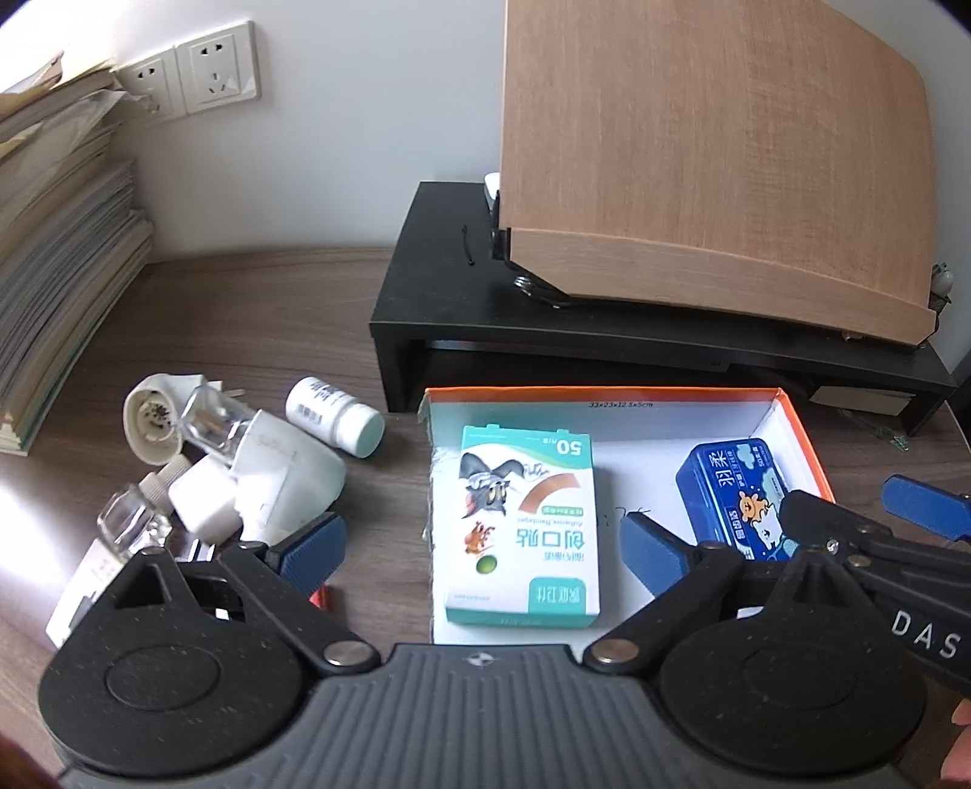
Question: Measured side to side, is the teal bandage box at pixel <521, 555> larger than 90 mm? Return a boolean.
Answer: false

